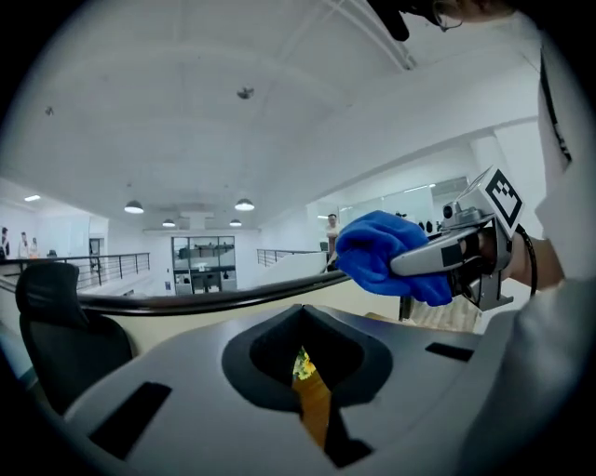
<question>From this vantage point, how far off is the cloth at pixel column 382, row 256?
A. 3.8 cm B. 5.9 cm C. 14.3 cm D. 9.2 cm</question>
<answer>C</answer>
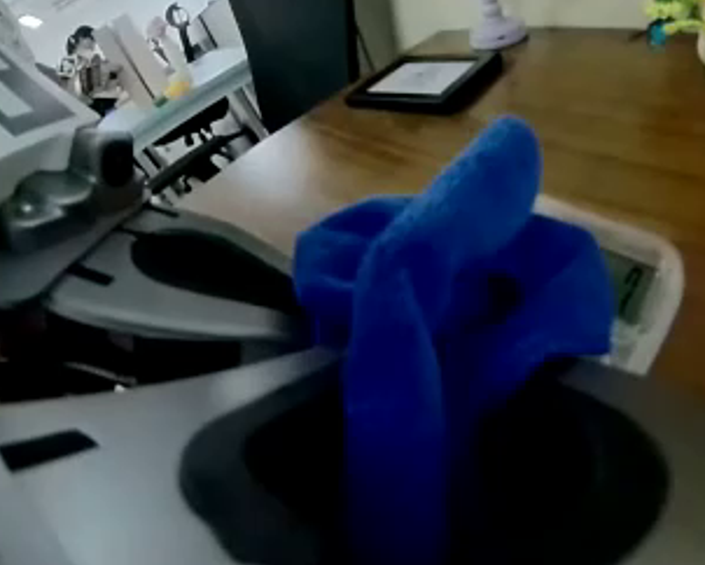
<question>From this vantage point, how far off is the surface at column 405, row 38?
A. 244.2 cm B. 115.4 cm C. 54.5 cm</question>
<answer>C</answer>
